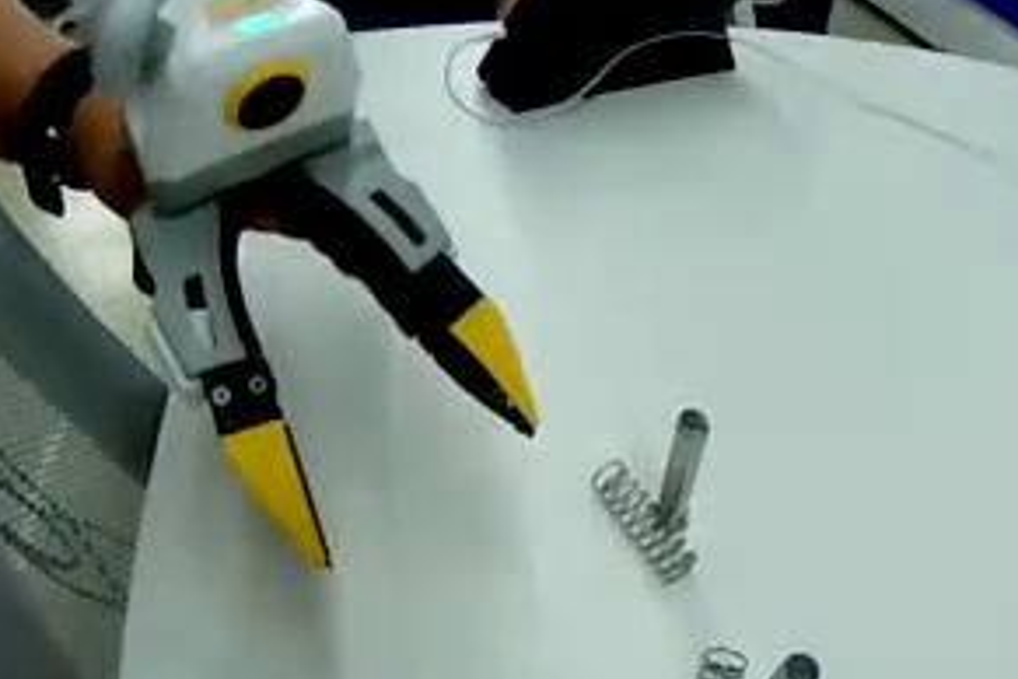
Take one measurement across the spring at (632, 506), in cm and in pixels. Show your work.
True size ≈ 5.5 cm
Edge pixels: (601, 465), (683, 575)
Size in the image = √((683 - 601)² + (575 - 465)²) = 137 px
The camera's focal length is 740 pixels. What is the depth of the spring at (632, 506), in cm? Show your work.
Distance = focal length · true size / size in the image = 740 · 5.5 / 137 = 29.7 cm
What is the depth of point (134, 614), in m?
0.229
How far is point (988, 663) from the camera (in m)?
0.252
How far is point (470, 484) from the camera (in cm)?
28.9
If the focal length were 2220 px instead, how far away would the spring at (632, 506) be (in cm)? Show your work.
Distance = focal length · true size / size in the image = 2220 · 5.5 / 137 = 89.1 cm
